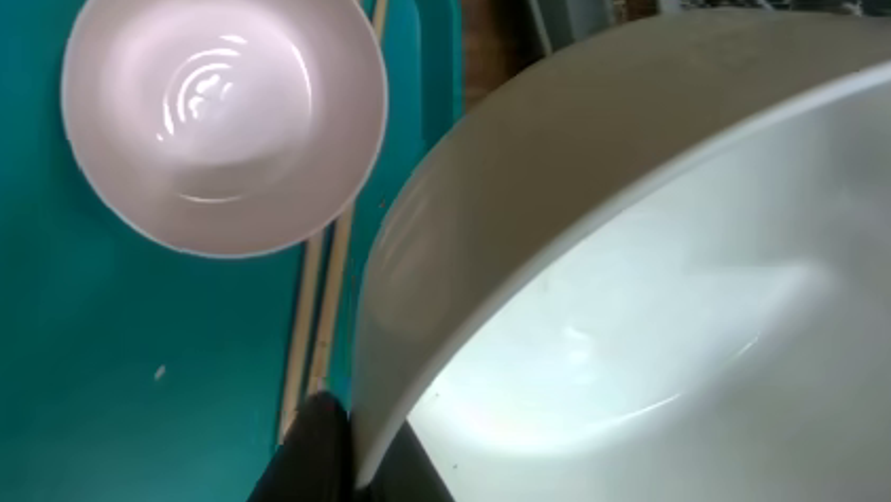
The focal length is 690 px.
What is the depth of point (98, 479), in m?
0.29
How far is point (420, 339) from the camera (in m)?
0.07
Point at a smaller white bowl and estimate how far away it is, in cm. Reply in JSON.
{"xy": [227, 85], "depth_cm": 29.4}
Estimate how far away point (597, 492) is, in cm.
13.8
